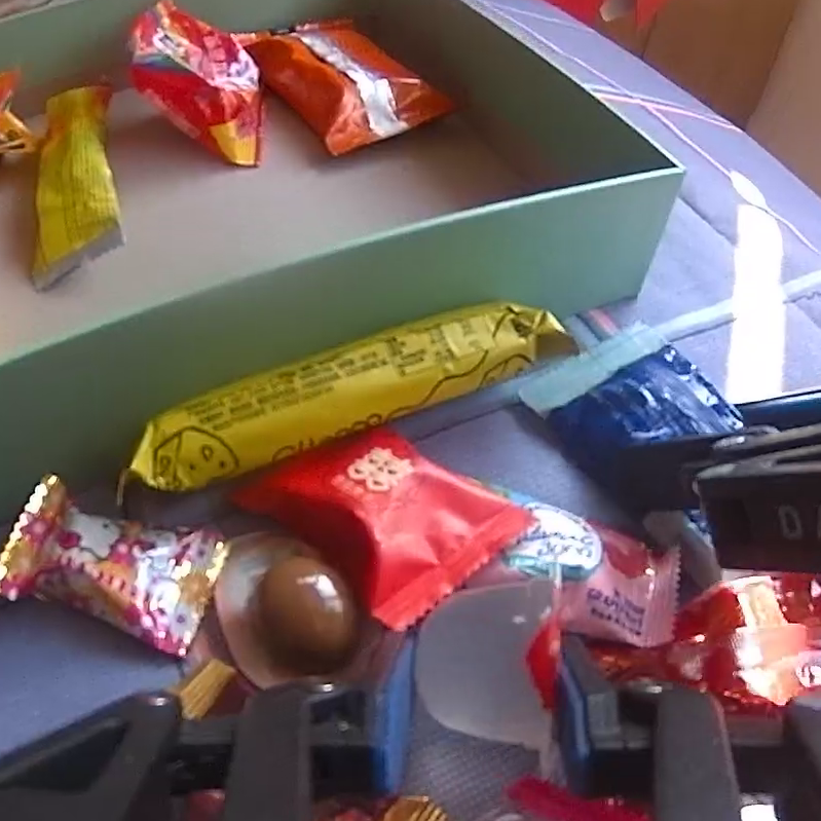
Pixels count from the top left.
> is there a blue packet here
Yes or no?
Yes.
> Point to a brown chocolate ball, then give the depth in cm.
[305, 608], 17.6cm
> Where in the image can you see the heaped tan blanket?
Not in view.
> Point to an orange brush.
No orange brush in view.
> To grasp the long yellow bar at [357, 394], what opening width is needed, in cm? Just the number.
2.3
